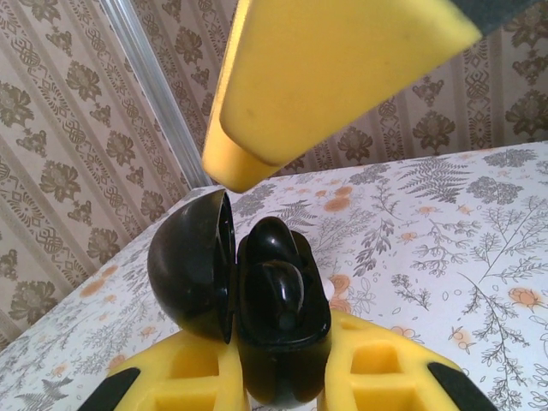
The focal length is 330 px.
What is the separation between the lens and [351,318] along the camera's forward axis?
0.085 metres

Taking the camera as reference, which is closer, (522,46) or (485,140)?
(522,46)

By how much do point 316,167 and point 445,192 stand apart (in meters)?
0.309

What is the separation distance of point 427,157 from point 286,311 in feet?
1.809

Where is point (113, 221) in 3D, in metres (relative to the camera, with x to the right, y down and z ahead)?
(-0.315, 0.029, 0.640)

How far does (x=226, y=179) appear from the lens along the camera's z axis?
0.091 meters

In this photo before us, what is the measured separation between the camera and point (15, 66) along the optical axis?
0.517m

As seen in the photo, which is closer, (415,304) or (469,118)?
(415,304)

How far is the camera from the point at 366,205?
1.575ft

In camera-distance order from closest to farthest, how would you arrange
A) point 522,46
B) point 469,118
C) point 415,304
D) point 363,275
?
point 415,304
point 363,275
point 522,46
point 469,118

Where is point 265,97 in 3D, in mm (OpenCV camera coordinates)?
(-2, -18, 56)

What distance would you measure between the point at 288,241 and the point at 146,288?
17.51 inches

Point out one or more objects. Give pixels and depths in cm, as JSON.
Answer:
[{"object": "black charging case", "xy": [278, 335], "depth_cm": 6.3}, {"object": "lid", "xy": [190, 261], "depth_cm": 6.4}]

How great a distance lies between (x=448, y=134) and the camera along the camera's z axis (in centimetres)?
57.8

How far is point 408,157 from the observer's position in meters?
0.627

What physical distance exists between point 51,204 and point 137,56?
0.361m

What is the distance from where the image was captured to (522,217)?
0.353 m

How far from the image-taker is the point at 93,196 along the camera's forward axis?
61.0cm
